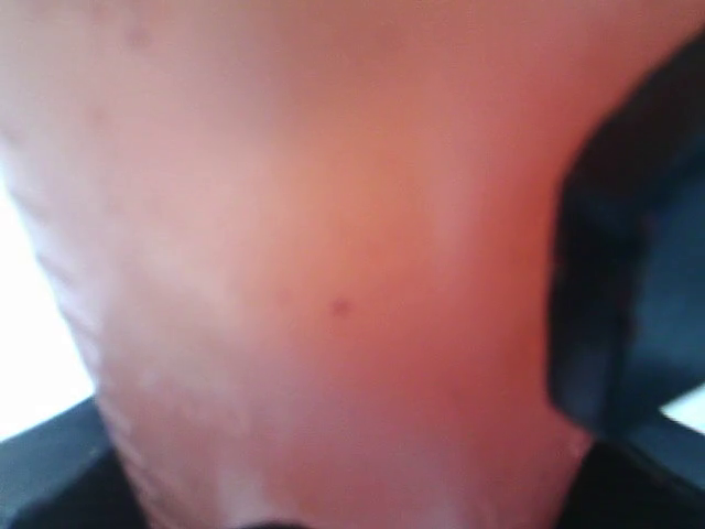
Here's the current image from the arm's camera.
**Question:** Camera distance of point 36,348? A rough figure will do. Answer in a sentence.
**Answer:** Along the camera's viewing axis, point 36,348 is 251mm out.

**Question:** Camera-to-point 18,312 range? A rough figure will do. Answer in a sentence.
**Answer:** The range from the camera to point 18,312 is 269mm.

**Question:** Estimate the real-world distance between point 18,312 and point 36,348. A rough figure will do. Answer in a sentence.
**Answer:** A straight line from point 18,312 to point 36,348 would be 31mm long.

